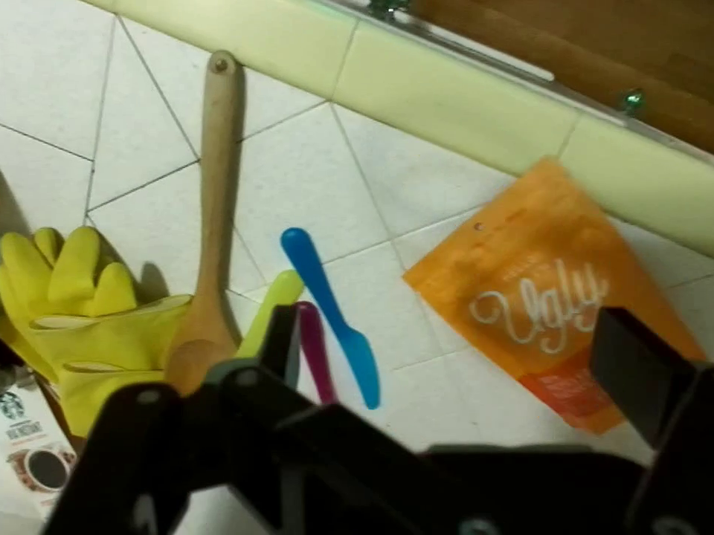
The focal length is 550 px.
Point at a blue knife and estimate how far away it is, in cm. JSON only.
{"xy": [326, 297], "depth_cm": 43.5}
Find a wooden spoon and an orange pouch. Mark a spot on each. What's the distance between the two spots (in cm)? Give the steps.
Wooden spoon: pixel (218, 186), depth ≈ 39.3 cm
Orange pouch: pixel (530, 282), depth ≈ 38.8 cm
Gap in the image plane ≈ 23.4 cm
Depth gap = 39.3 - 38.8 = 0.5 cm
Total distance = √(gap in the image plane² + depth gap²) = √(23.4² + 0.5²) = 23.4 cm
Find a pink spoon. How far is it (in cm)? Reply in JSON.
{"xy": [316, 357], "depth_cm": 45.6}
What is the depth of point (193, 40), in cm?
36.3
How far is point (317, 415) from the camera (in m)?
0.096
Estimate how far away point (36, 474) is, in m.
0.530
